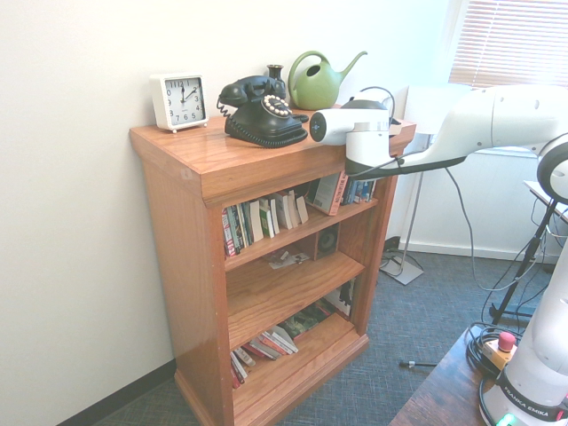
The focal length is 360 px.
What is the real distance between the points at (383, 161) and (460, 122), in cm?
17.3
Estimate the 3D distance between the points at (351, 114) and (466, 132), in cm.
24.1
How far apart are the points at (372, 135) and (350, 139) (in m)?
0.052
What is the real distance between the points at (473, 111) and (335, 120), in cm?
27.7
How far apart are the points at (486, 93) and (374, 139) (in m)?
0.224
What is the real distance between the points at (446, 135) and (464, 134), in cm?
3.2
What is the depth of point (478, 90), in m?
0.655
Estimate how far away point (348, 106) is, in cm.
80.7
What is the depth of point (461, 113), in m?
0.656
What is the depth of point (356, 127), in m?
0.786
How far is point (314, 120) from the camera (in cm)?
83.4
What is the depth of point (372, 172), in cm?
79.3
